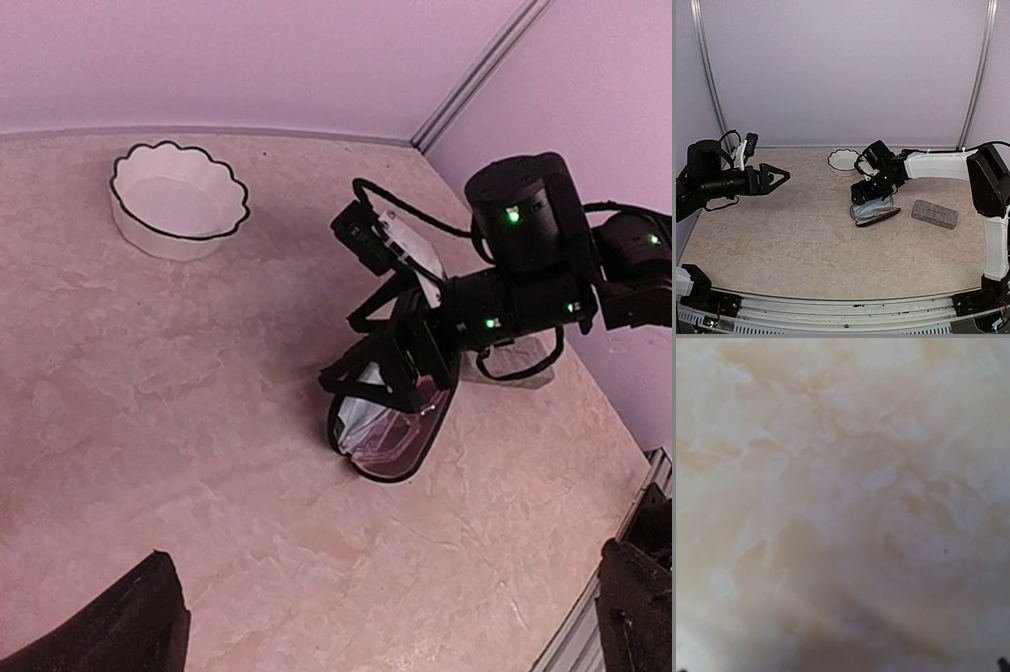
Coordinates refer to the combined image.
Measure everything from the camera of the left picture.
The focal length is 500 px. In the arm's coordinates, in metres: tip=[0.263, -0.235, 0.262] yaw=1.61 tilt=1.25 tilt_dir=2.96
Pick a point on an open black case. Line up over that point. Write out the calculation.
Open black case: pixel (419, 450)
Spot straight below the gripper: (174, 644)
Error right in the picture ≈ 0.161 m
Error up in the picture ≈ 0.173 m
Picture right, in the arm's axes = (cos(yaw), sin(yaw)) = (cos(1.61), sin(1.61)) = (-0.039, 0.999)
Picture up, in the arm's axes = (-sin(yaw), cos(yaw)) = (-0.999, -0.039)
Move = error right · picture right + error up · picture up = 0.161 · (-0.039, 0.999) + 0.173 · (-0.999, -0.039) = (-0.179, 0.154) m
New position = tip + move = (0.263, -0.235) + (-0.179, 0.154) = (0.084, -0.081) m
Distance to move = √((-0.179)² + 0.154²) = 0.236 m
Lined up to begin with (within 0.02 m)? 0.236 ≥ 0.02, so no
